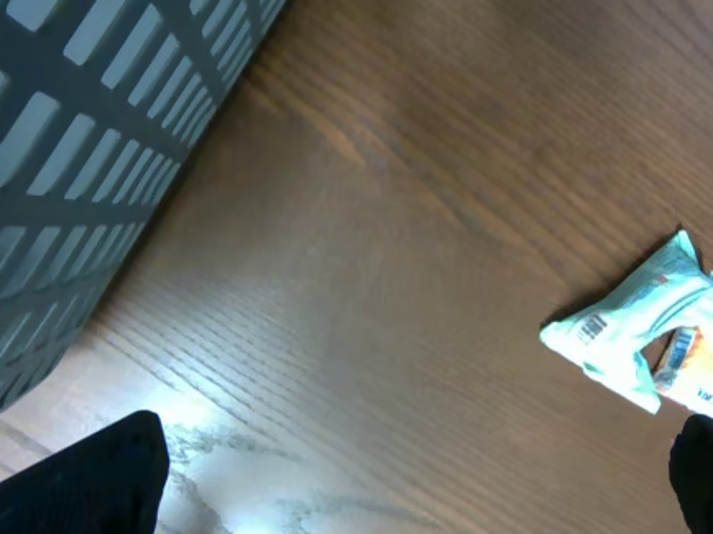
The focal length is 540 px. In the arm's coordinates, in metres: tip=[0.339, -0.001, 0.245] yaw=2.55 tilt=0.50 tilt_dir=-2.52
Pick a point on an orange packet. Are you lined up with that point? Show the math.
Orange packet: pixel (710, 355)
Where the gripper would land: (339, 310)
Error right in the picture ≈ 0.249 m
Error up in the picture ≈ -0.029 m
Picture right, in the arm's axes = (cos(yaw), sin(yaw)) = (cos(2.55), sin(2.55)) = (-0.830, 0.558)
Picture up, in the arm's axes = (-sin(yaw), cos(yaw)) = (-0.558, -0.830)
Move = error right × picture right + error up × picture up = 0.249 × (-0.830, 0.558) + (-0.029) × (-0.558, -0.830) = (-0.190, 0.163) m
Goal = tip + move = (0.339, -0.001) + (-0.190, 0.163) = (0.149, 0.162) m
Length of the move = √((-0.190)² + 0.163²) = 0.250 m
Lined up (within 0.02 m)? 0.250 ≥ 0.02, so no
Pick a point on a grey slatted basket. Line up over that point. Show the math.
Grey slatted basket: pixel (35, 161)
Where the gripper would land: (339, 310)
Error right in the picture ≈ -0.094 m
Error up in the picture ≈ 0.060 m
Picture right, in the arm's axes = (cos(yaw), sin(yaw)) = (cos(2.55), sin(2.55)) = (-0.830, 0.558)
Picture up, in the arm's axes = (-sin(yaw), cos(yaw)) = (-0.558, -0.830)
Move = error right × picture right + error up × picture up = -0.094 × (-0.830, 0.558) + 0.060 × (-0.558, -0.830) = (0.045, -0.102) m
Goal = tip + move = (0.339, -0.001) + (0.045, -0.102) = (0.384, -0.103) m
Length of the move = √(0.045² + (-0.102)²) = 0.111 m
Lined up before moving (within 0.02 m)? 0.111 ≥ 0.02, so no
